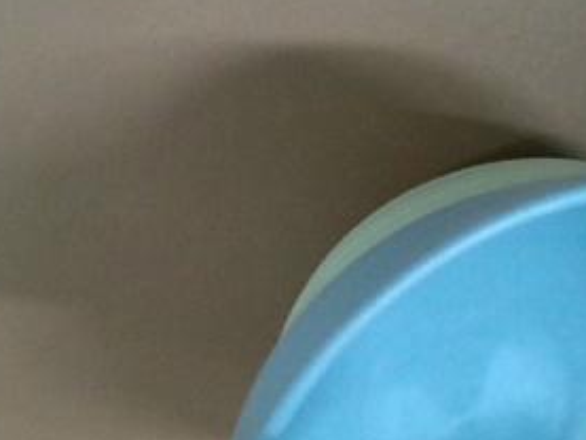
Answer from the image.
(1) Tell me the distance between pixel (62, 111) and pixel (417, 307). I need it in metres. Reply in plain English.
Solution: The segment joining pixel (62, 111) and pixel (417, 307) has a length of 0.100 metres.
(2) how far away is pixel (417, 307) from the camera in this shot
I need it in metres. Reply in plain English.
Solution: Pixel (417, 307) appears at a camera distance of 0.177 metres.
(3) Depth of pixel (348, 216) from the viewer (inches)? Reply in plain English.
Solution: The camera sees pixel (348, 216) at a depth of 8.8 inches.
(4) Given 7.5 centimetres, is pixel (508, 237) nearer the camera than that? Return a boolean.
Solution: false
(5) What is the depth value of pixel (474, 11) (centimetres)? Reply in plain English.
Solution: The estimated depth of pixel (474, 11) from the camera is 19.4 centimetres.
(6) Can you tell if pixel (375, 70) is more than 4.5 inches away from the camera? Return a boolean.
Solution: true
